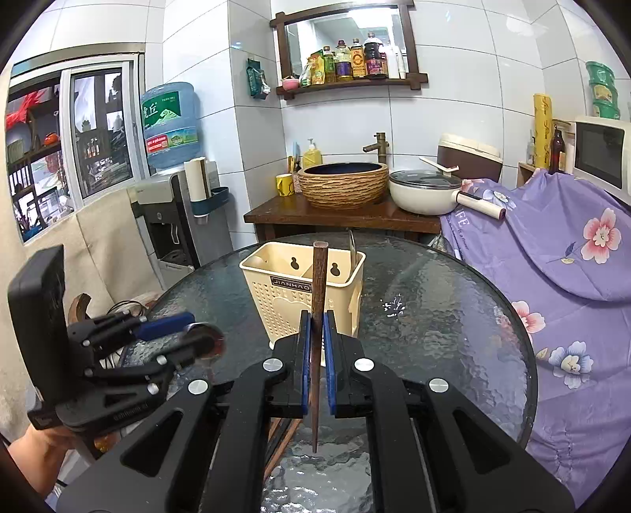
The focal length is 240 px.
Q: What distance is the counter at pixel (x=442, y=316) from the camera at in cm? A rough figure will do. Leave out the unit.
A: 38
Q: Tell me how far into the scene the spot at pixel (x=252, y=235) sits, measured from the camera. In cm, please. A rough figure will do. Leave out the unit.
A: 113
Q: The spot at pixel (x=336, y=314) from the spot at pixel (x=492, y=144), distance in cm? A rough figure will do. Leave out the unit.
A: 120
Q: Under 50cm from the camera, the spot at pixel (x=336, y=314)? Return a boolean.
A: true
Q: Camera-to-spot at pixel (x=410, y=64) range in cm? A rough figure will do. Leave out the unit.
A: 81
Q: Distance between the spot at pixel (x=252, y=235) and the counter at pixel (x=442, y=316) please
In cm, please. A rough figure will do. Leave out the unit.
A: 94
